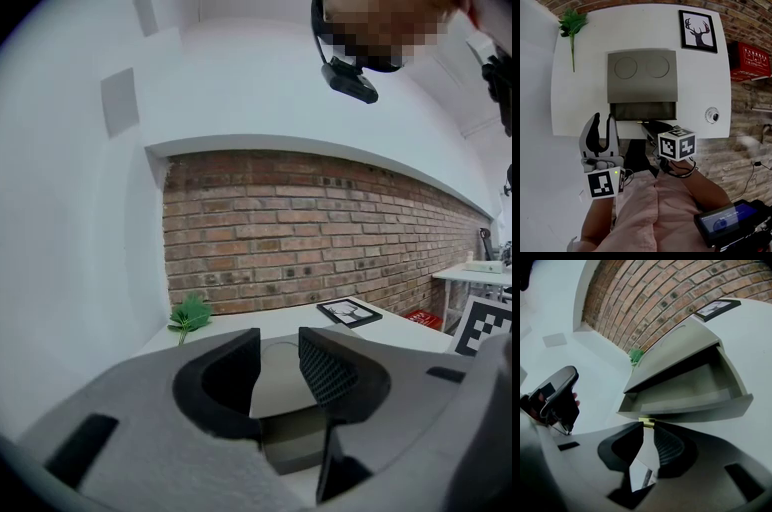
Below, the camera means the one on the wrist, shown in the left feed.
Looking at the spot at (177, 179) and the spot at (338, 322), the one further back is the spot at (177, 179).
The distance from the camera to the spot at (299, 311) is 550 mm.
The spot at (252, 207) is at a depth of 605 mm.
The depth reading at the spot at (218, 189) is 597 mm.
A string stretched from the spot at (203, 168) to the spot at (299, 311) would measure 716 mm.
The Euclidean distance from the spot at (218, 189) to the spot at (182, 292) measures 443 mm.
